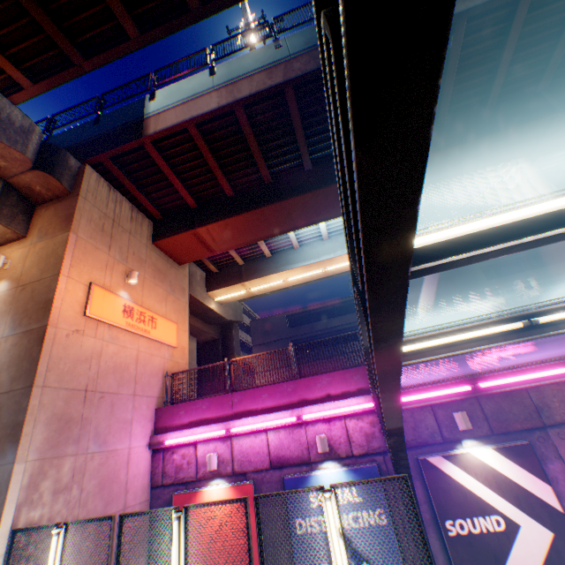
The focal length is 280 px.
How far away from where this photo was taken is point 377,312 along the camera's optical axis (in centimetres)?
224

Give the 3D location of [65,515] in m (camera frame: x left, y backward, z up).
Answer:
(4.94, -6.43, -5.30)

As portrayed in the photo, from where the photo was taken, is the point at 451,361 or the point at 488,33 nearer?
the point at 451,361

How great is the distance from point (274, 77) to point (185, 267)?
31.1ft

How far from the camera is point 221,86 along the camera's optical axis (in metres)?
9.85

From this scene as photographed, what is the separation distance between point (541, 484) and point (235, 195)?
1307 cm

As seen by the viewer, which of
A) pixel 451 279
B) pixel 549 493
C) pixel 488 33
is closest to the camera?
pixel 549 493

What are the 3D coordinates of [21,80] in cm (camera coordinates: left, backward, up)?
(725, -786, 561)

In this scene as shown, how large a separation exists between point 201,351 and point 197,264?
7.01 m

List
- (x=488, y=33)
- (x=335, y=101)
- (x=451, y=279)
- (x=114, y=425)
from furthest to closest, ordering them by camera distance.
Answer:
(x=451, y=279), (x=488, y=33), (x=114, y=425), (x=335, y=101)

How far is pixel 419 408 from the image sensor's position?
25.9ft

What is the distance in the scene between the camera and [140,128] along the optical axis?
399 inches

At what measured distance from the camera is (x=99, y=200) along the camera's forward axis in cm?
1005

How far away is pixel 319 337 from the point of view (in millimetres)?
31578

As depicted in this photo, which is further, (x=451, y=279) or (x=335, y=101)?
(x=451, y=279)

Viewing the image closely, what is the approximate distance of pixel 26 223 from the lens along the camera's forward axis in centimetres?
916

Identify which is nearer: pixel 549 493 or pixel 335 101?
pixel 335 101

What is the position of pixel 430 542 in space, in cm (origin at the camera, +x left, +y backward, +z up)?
(-353, -675, -621)

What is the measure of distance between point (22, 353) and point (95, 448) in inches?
122

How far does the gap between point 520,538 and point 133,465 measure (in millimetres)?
10049

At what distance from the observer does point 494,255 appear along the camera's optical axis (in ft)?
8.19

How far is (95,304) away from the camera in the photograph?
28.3ft

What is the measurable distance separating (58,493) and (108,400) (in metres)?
2.30
